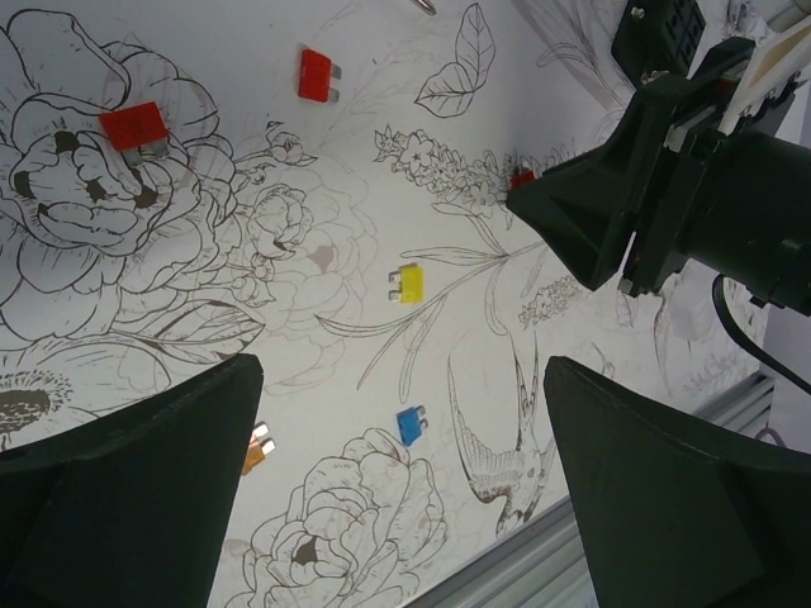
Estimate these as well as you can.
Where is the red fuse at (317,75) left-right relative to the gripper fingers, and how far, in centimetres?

Left: 3.1 centimetres

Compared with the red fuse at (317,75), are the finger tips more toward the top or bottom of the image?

Bottom

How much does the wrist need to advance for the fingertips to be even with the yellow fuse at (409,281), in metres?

0.095 metres

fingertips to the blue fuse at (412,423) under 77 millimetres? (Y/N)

N

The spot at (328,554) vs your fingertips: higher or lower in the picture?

Lower

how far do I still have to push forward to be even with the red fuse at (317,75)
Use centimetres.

12.7 centimetres

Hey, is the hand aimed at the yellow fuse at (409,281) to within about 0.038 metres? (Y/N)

N

